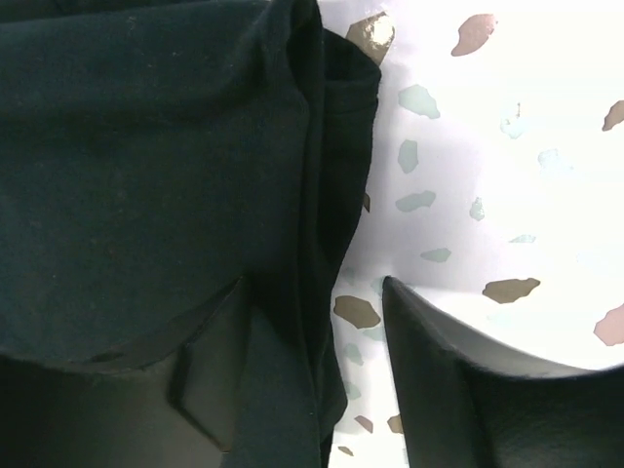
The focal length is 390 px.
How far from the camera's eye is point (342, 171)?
0.415 ft

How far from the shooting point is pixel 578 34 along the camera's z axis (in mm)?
105

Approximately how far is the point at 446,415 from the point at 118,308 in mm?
143

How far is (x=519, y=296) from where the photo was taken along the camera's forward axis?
0.478 ft

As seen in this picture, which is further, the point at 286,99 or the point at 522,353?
the point at 286,99

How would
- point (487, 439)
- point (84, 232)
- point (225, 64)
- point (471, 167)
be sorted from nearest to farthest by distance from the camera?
point (487, 439) < point (225, 64) < point (471, 167) < point (84, 232)

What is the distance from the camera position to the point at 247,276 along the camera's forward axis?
0.14 meters

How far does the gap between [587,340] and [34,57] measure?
0.22 m

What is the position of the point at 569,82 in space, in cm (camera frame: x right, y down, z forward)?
(7.3, -4.6, 11.1)

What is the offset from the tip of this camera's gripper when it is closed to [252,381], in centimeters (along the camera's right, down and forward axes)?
(-2.7, 4.2, 1.1)

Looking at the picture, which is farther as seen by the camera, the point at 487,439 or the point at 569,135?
the point at 569,135

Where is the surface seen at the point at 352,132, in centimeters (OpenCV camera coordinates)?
(1.0, -3.4, 12.1)

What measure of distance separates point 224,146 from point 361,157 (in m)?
0.04

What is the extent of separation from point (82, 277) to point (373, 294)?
0.410ft

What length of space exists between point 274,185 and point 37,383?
0.282 feet

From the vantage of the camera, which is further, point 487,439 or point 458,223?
point 458,223

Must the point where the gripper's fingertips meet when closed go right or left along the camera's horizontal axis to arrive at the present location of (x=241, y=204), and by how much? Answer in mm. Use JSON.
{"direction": "left", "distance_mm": 25}

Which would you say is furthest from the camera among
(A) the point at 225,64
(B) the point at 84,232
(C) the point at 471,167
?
(B) the point at 84,232

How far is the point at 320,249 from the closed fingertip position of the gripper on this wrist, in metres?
0.02

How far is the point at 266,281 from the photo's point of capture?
5.37 inches

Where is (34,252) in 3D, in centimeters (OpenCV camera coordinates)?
(-12.4, 0.5, 16.4)

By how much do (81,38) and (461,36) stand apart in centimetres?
11.4

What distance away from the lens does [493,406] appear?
0.179 ft

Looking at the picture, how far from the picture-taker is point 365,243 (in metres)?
0.15

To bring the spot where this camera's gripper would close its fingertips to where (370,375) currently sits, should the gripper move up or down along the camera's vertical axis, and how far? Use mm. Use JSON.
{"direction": "down", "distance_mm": 47}

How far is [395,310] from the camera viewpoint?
124mm

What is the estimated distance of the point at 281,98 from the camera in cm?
10.8
